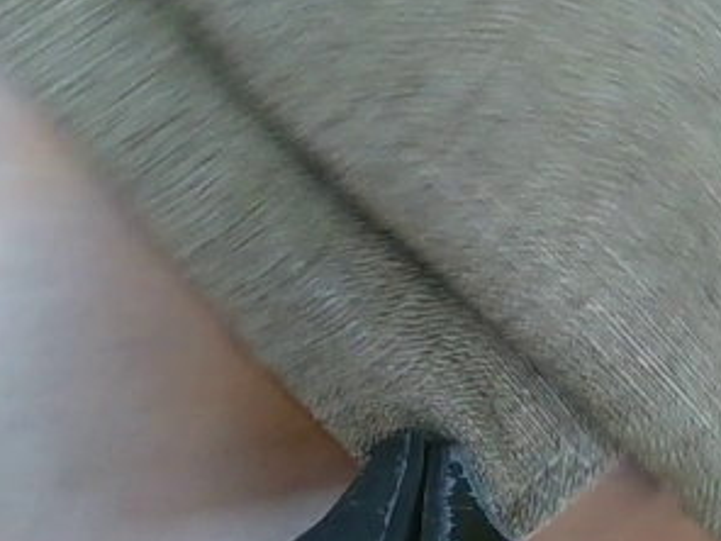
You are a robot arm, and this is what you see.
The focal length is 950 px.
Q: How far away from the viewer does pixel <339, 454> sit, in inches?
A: About 5.9 in.
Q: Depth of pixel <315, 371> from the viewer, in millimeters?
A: Roughly 140 mm from the viewpoint.
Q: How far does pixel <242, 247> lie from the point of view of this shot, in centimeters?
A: It's roughly 13.5 cm from the lens.
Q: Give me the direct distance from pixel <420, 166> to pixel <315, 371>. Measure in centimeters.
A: They're about 3.3 cm apart.
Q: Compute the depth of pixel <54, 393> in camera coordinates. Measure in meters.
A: It's roughly 0.141 m from the lens.
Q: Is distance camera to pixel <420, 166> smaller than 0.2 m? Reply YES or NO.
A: YES
